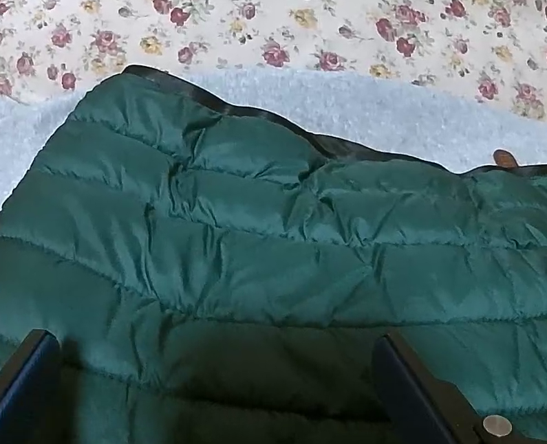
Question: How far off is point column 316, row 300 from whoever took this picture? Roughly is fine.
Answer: 0.15 m.

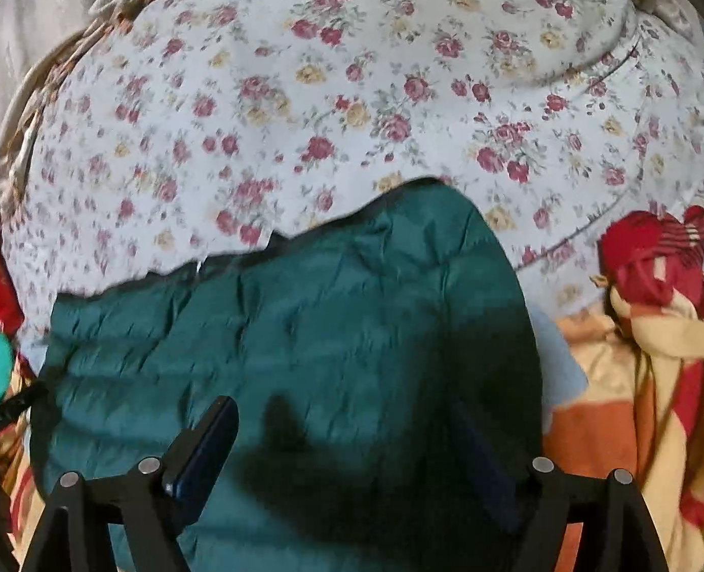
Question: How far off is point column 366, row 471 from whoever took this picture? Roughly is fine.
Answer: 0.11 m.

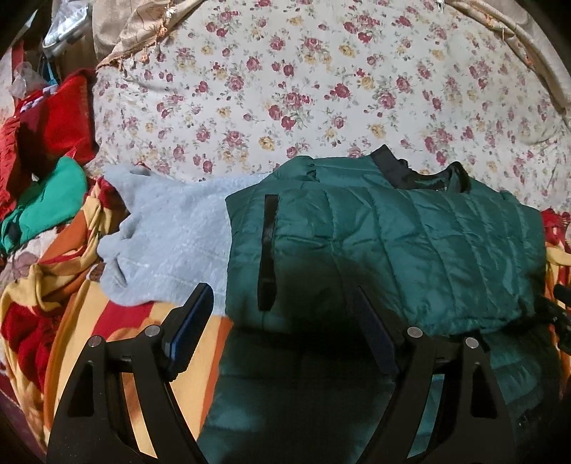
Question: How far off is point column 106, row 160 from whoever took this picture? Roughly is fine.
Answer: 0.38 m.

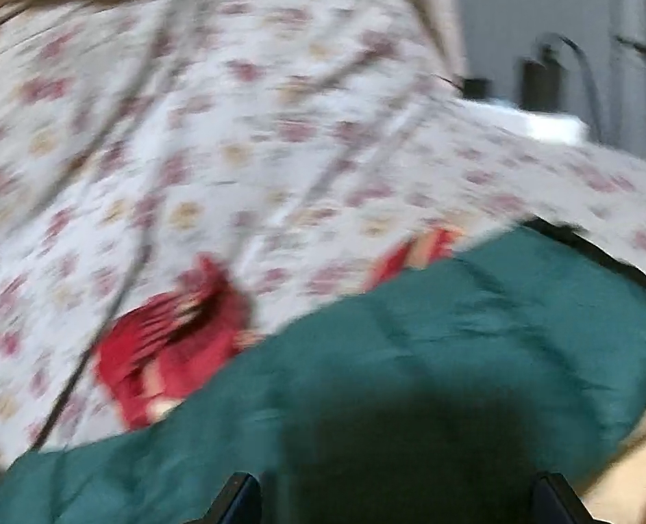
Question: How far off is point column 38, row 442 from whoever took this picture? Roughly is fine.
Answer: 0.27 m.

